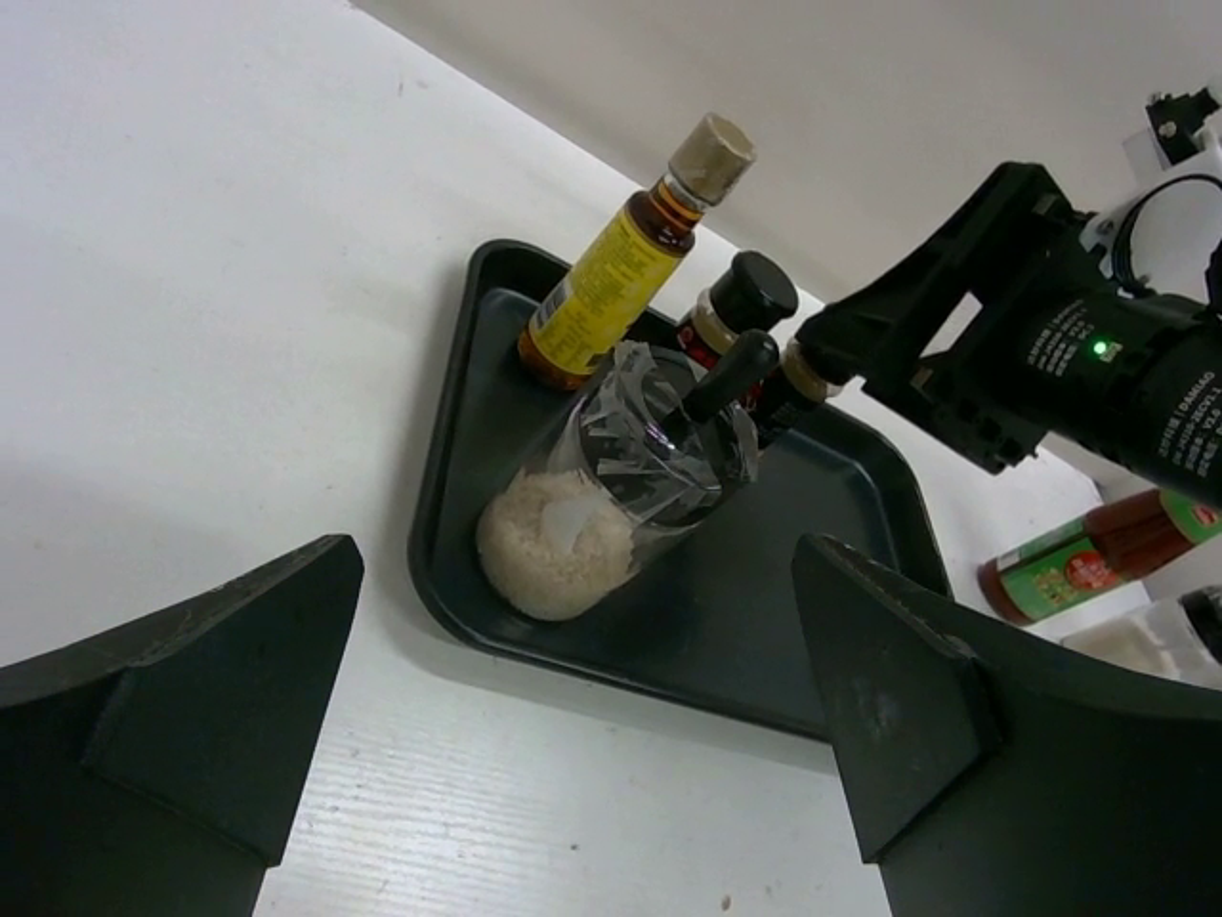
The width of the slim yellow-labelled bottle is 3.4 centimetres.
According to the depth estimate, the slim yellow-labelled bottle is 34.1 centimetres from the camera.
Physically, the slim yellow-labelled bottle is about 14.9 centimetres in length.
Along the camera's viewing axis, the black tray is 35.9 centimetres out.
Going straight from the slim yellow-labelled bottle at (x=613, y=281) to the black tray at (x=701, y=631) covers 17.0 centimetres.
